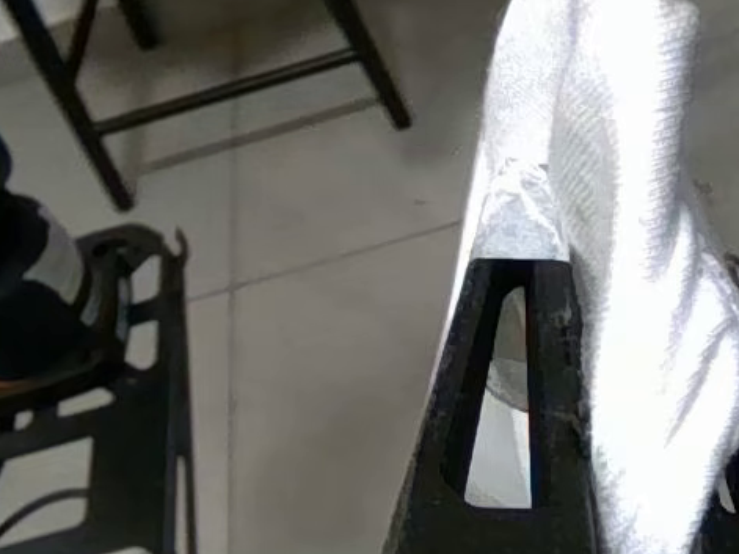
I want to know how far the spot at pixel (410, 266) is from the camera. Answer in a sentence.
That's 45.7 in.
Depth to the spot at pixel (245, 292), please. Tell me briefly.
Somewhere near 47.9 in.
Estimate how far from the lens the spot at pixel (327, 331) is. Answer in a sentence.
It's about 44.6 in away.
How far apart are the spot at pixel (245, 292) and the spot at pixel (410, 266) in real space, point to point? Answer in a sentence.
That's roughly 7.9 in.
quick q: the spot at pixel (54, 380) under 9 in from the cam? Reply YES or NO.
NO
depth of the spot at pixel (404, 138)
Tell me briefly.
About 51.4 in.
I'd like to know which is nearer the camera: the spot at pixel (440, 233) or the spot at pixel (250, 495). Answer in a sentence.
That's the spot at pixel (250, 495).
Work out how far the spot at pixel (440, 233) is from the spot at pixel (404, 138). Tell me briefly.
Approximately 7.1 in.
